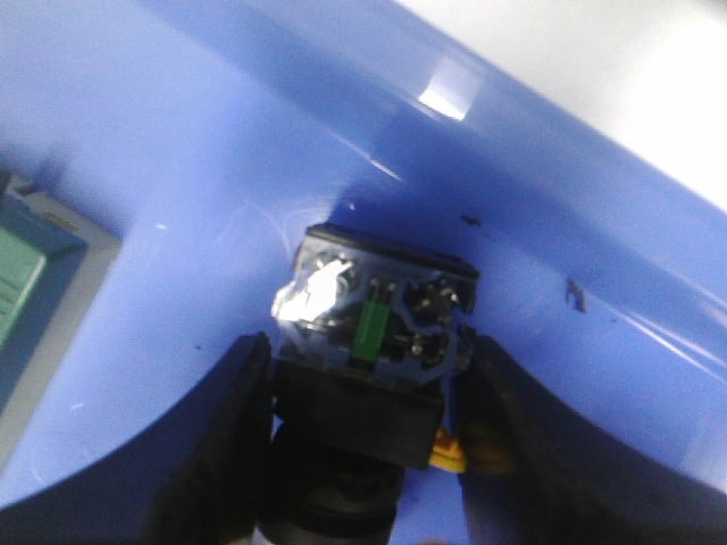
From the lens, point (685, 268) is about 0.105 metres away.
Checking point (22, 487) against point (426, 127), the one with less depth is point (426, 127).
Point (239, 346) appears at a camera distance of 0.114 metres.
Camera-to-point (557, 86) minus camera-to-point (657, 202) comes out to 0.029 metres.
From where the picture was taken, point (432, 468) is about 0.141 metres away.
